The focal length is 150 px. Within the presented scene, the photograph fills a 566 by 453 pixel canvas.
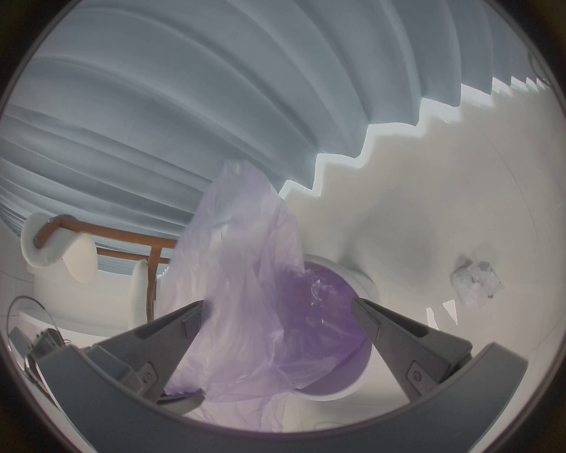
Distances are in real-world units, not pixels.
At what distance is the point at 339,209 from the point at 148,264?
57.6cm

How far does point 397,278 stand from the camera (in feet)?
0.987

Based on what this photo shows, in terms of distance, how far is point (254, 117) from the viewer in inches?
11.62

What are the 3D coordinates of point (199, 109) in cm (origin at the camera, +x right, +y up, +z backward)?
(-15.5, 21.9, -21.5)

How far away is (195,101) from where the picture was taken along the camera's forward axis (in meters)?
0.204

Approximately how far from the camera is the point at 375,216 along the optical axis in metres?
0.368

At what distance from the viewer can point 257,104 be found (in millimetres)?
294

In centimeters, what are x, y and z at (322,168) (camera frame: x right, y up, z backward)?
(14.2, 20.9, -50.8)

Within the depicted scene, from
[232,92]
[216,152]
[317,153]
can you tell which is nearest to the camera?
[232,92]

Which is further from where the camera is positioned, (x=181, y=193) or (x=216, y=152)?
(x=181, y=193)

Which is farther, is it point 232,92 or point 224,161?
point 224,161

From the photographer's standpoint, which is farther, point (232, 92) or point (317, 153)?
point (317, 153)

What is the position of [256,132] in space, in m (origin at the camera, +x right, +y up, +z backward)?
(-0.058, 0.212, -0.303)

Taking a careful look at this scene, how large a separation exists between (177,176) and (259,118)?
28.0cm

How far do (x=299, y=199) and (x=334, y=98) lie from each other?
348 millimetres

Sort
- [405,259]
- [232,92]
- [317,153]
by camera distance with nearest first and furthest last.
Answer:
[232,92] < [405,259] < [317,153]

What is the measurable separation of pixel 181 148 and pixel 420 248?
0.637 m

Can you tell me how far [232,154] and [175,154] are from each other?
0.160 meters

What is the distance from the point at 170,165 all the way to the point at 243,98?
25.6 centimetres

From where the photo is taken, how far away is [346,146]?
0.383 m

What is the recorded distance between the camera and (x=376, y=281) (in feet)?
1.093

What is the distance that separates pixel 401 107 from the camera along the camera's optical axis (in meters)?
0.266

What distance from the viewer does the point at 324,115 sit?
300 mm
